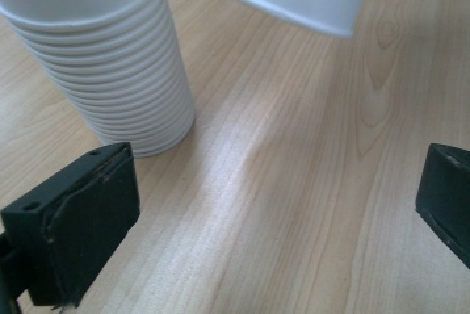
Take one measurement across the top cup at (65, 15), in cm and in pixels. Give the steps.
Real size ≈ 4.9 cm
Opposite edges: (3, 15), (128, 15)
Size in the image = 128 - 3 = 125 px
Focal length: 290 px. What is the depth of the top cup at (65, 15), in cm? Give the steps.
Distance = focal length * real size / size in the image = 290 * 4.9 / 125 = 11.4 cm
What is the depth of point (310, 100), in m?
0.228
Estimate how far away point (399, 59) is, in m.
0.258
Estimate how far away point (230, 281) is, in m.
0.155
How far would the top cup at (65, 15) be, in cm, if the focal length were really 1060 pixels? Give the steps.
Distance = focal length * real size / size in the image = 1060 * 4.9 / 125 = 41.6 cm
